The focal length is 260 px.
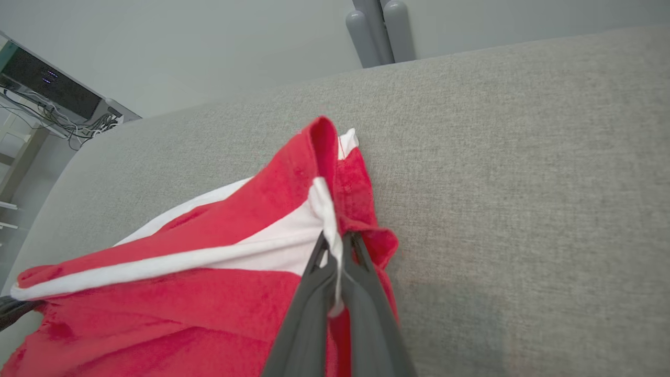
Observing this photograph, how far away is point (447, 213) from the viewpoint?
0.13 metres

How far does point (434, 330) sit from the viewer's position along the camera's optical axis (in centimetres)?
11.2

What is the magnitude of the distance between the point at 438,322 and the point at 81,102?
2293 mm

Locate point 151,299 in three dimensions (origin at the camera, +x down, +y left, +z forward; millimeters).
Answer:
(57, 115, 159)

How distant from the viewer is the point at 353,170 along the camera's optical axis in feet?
0.50

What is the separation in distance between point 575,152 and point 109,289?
28.9 cm

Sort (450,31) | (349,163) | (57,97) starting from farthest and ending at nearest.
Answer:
(57,97) > (450,31) > (349,163)

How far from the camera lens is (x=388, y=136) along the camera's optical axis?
0.562ft

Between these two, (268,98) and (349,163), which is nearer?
(349,163)

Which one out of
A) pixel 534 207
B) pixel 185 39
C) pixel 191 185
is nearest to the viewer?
pixel 534 207

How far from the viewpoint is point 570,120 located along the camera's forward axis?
0.430ft

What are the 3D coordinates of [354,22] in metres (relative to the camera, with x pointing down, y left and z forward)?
(-0.347, -0.035, 0.473)

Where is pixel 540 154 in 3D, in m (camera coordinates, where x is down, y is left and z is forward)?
(-0.028, -0.105, 0.129)

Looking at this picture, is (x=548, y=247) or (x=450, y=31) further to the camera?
(x=450, y=31)

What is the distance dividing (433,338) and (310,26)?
58.5 centimetres

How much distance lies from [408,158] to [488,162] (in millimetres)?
43

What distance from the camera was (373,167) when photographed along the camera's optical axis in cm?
16.4

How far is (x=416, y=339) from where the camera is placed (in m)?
0.11

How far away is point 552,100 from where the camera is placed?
14.0cm

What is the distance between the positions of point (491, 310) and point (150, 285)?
192mm

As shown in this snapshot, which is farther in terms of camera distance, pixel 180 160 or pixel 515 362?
pixel 180 160

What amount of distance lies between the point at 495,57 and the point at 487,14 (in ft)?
1.15

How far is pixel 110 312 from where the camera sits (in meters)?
0.17
